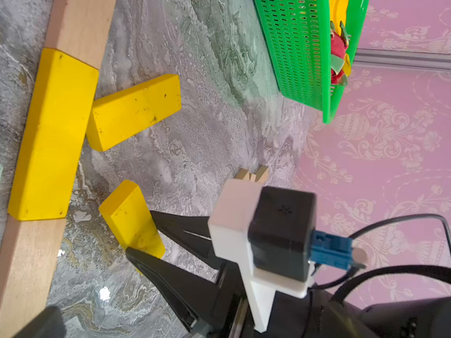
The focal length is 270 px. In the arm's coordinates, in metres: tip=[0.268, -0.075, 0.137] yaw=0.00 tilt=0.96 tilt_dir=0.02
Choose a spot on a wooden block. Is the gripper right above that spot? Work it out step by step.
Wooden block: at (31, 243)
Spot straight below the gripper: (33, 208)
Offset right in the picture ≈ -0.007 m
Offset up in the picture ≈ -0.020 m
Picture right, in the arm's axes = (cos(yaw), sin(yaw)) = (cos(0.00), sin(0.00)) = (1.000, 0.000)
Picture up, in the arm's axes = (-sin(yaw), cos(yaw)) = (0.000, 1.000)
Move = offset right * picture right + offset up * picture up = -0.007 * (1.000, 0.000) + (-0.020) * (0.000, 1.000) = (-0.007, -0.020) m
Goal = tip + move = (0.268, -0.075) + (-0.007, -0.020) = (0.261, -0.095) m
Length of the move = sqrt((-0.007)^2 + (-0.020)^2) = 0.021 m
Lined up (within 0.02 m)? 0.021 >= 0.02, so no
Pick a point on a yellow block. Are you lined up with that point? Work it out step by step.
Yellow block: at (67, 79)
Spot straight below the gripper: (33, 208)
Offset right in the picture ≈ 0.035 m
Offset up in the picture ≈ 0.062 m
Picture right, in the arm's axes = (cos(yaw), sin(yaw)) = (cos(0.00), sin(0.00)) = (1.000, 0.000)
Picture up, in the arm's axes = (-sin(yaw), cos(yaw)) = (0.000, 1.000)
Move = offset right * picture right + offset up * picture up = 0.035 * (1.000, 0.000) + 0.062 * (0.000, 1.000) = (0.035, 0.062) m
Goal = tip + move = (0.268, -0.075) + (0.035, 0.062) = (0.303, -0.013) m
Length of the move = sqrt(0.035^2 + 0.062^2) = 0.071 m
Lined up (within 0.02 m)? 0.071 >= 0.02, so no
